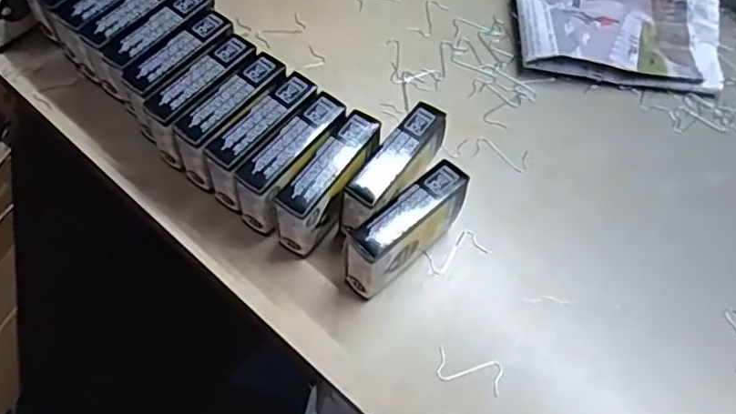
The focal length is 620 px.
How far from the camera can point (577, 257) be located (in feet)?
1.250

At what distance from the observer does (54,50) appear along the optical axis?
405 millimetres

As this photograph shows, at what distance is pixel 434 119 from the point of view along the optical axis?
1.138ft

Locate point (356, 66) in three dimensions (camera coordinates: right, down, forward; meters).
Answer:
(-0.008, -0.097, 0.423)

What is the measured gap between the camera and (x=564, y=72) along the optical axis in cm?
43.3

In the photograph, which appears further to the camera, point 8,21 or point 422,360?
point 8,21

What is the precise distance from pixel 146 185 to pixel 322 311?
0.131m

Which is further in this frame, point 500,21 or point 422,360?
point 500,21

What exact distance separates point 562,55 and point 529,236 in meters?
0.130

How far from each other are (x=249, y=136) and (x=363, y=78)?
0.121 meters

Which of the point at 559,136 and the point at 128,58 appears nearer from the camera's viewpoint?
the point at 128,58

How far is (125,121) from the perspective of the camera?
0.381 meters

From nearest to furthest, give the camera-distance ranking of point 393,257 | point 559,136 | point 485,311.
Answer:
point 393,257, point 485,311, point 559,136

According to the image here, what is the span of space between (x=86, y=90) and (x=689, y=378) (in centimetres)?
39.9

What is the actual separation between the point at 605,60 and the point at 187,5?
0.276m

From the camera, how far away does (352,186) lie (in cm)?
32.7

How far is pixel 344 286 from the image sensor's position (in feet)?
1.165

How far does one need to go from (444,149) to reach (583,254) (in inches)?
4.11

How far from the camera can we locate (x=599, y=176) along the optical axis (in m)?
0.405

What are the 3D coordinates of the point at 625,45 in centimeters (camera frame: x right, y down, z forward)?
(17.7, -11.3, 43.7)

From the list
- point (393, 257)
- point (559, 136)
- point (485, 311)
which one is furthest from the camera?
point (559, 136)

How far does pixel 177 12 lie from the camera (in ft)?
1.177

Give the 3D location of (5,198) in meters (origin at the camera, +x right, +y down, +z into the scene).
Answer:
(-0.266, -0.006, 0.441)
